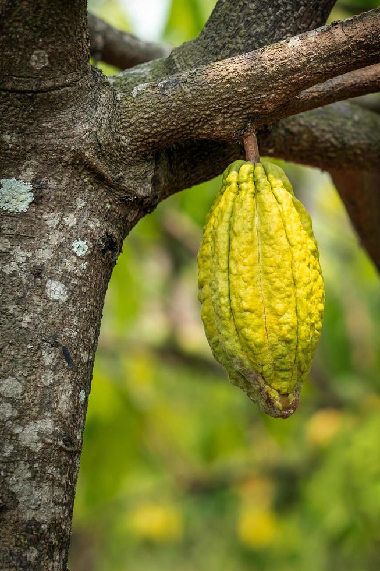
Question: What's the actual width across the yellow cacao pod at (260, 285), in centimeters?
Answer: 8.4 centimeters or so.

Question: wondering how long the yellow cacao pod at (260, 285) is
(in centimeters)
Answer: Approximately 17.5 centimeters.

